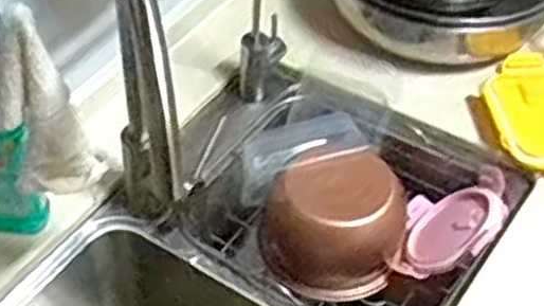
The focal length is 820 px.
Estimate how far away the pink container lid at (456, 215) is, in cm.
95.7
